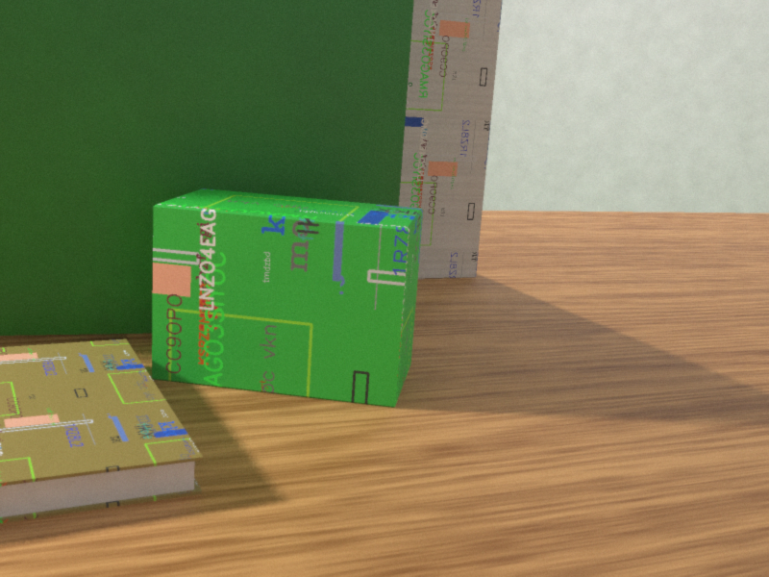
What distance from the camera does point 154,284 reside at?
0.340 metres

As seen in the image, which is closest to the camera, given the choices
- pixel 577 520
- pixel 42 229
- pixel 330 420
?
pixel 577 520

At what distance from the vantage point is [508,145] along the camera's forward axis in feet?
12.136

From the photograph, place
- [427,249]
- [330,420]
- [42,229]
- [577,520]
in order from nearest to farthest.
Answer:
[577,520] < [330,420] < [42,229] < [427,249]

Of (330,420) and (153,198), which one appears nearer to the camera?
(330,420)

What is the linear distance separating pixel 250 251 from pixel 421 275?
0.764 feet

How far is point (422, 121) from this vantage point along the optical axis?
52.8cm

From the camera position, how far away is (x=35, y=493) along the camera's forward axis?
240mm

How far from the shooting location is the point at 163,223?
13.16 inches

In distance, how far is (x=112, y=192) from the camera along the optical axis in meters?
0.382

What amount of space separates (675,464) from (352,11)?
231mm

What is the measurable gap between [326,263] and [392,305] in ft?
0.094

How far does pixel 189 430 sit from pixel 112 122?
0.476 ft

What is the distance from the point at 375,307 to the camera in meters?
0.330

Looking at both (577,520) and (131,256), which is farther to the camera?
(131,256)

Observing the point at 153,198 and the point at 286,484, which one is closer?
the point at 286,484

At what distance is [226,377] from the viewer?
344 mm

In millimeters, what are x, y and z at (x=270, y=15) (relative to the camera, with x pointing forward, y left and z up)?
(382, 49, 116)

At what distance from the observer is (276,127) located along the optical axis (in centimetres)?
39.5

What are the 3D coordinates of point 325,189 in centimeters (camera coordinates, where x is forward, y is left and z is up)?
(40.8, 2.7, 4.5)

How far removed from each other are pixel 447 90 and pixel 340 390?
0.826 feet

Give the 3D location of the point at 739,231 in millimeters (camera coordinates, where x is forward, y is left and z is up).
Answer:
(847, -336, 54)

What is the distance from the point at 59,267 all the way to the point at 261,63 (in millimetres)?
123
